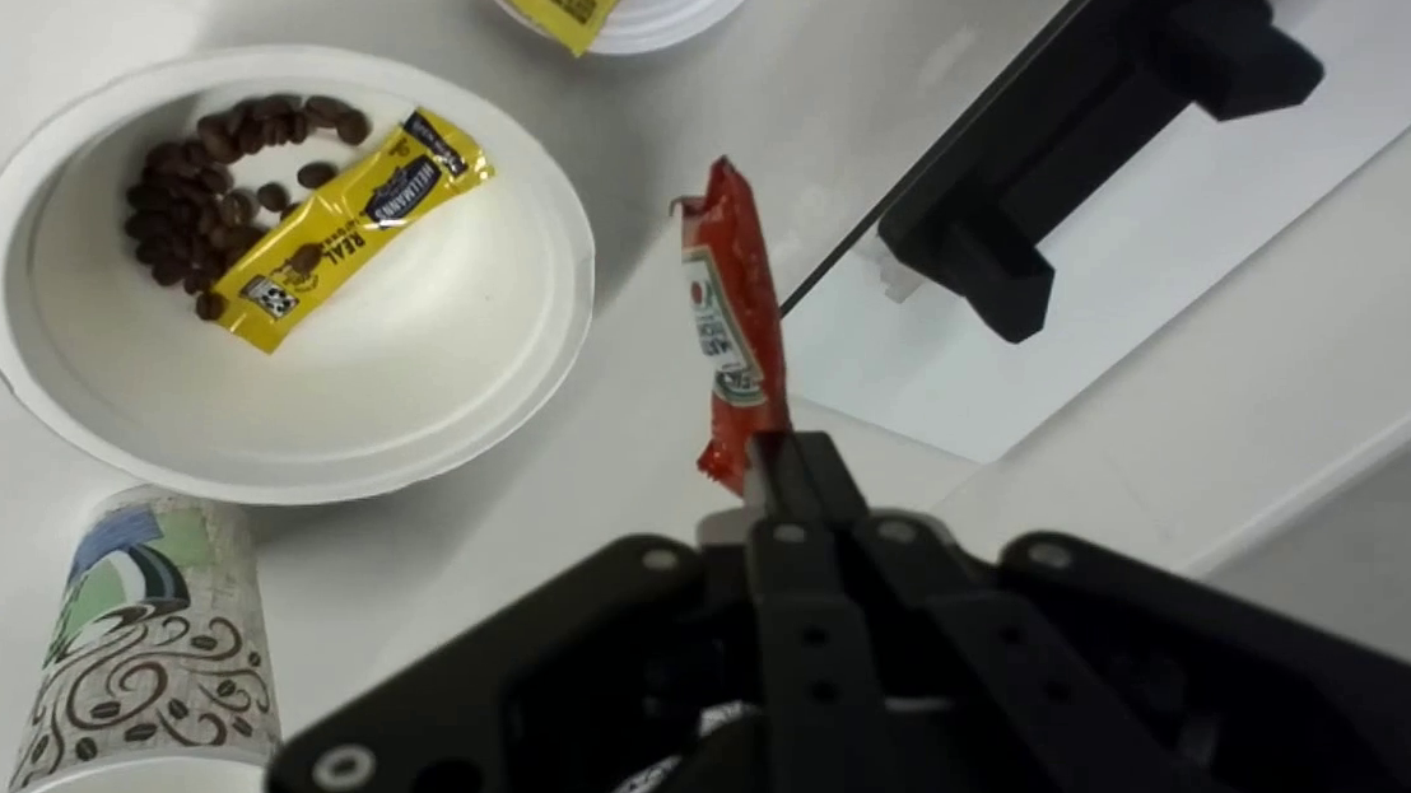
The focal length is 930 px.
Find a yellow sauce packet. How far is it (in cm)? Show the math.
Location: (353, 231)
Endpoints: (310, 193), (366, 263)
Size in the image = √((366 − 310)² + (263 − 193)²) = 90 px
True size ≈ 2.5 cm
Distance = focal length × true size / size in the image = 930 × 2.5 / 90 = 25.8 cm
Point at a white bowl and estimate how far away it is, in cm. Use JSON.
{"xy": [442, 345], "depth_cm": 31.0}
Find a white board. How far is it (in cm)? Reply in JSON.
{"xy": [926, 383], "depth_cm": 44.3}
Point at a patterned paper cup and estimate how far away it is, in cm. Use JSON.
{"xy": [155, 649], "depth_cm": 30.6}
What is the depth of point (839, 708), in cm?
8.7
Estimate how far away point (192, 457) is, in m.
0.285
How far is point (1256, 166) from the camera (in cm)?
39.3
